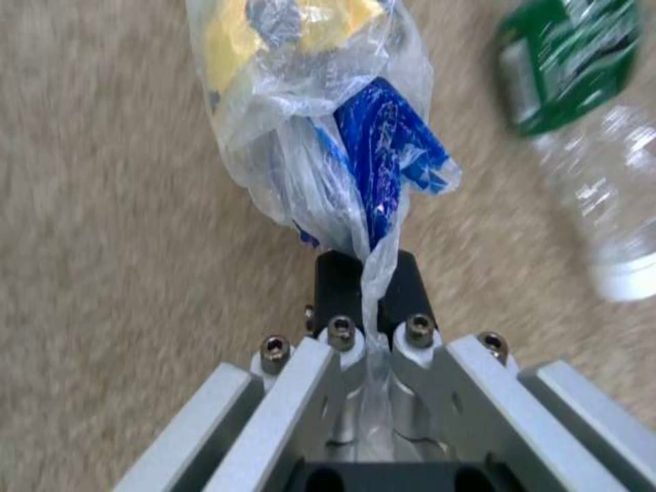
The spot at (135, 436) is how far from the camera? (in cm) Around 13.5 cm
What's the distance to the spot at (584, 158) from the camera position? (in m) Around 0.193 m
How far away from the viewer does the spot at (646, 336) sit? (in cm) Around 22.3 cm
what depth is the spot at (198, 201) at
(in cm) Around 14.6 cm
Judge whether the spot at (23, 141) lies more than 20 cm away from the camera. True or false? False
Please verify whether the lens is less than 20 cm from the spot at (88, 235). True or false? True
